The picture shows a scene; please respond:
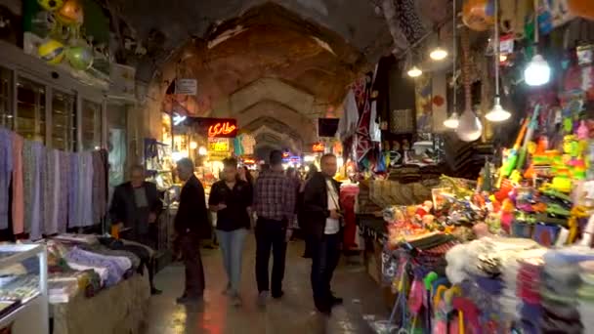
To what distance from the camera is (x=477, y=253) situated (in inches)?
115

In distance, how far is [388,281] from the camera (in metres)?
5.15

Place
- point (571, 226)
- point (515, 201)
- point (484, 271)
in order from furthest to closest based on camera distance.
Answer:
1. point (515, 201)
2. point (571, 226)
3. point (484, 271)

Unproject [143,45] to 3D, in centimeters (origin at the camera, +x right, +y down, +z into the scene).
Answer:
(-264, -209, 945)

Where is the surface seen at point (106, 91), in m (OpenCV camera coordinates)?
(-2.67, -1.06, 7.74)

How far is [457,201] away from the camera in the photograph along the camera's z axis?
16.0ft

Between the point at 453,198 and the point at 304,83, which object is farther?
the point at 304,83

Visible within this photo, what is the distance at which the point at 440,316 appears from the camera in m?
3.23

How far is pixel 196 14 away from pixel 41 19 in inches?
228

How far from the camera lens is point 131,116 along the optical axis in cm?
923

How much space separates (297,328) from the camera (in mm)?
5355

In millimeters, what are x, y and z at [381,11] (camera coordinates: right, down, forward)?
(1280, -2361, 8336)

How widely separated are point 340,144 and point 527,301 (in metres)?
12.1

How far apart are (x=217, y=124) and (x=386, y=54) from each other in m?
6.96

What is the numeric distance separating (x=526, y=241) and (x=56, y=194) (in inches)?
181

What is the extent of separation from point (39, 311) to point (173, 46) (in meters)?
7.87

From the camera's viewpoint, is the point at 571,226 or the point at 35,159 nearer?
the point at 571,226

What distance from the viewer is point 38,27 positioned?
17.3ft

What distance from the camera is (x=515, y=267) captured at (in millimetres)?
2428

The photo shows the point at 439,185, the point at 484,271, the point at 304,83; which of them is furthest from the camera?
the point at 304,83

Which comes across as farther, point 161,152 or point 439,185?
point 161,152

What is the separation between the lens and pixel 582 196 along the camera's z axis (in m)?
3.26

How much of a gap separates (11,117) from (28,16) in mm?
985
